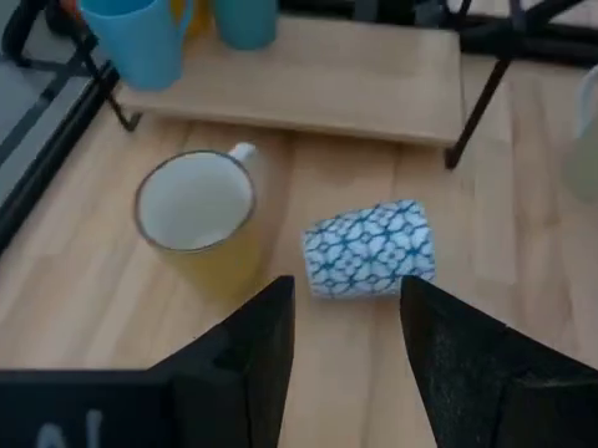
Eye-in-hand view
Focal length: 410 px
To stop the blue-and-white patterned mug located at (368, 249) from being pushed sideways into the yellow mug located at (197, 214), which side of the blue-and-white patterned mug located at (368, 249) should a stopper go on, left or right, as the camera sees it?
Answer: Left
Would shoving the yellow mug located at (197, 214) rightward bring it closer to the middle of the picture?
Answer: Yes
